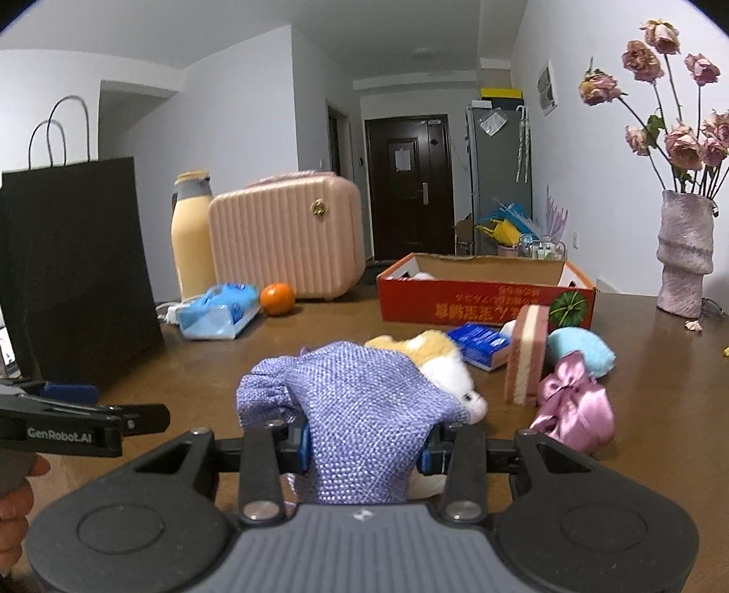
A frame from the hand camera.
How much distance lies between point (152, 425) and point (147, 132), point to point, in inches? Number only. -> 162.2
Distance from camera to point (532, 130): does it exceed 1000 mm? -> yes
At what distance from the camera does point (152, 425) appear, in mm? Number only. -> 165
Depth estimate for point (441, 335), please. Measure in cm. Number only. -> 32.1
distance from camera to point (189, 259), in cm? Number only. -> 71.3
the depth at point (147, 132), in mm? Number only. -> 2979
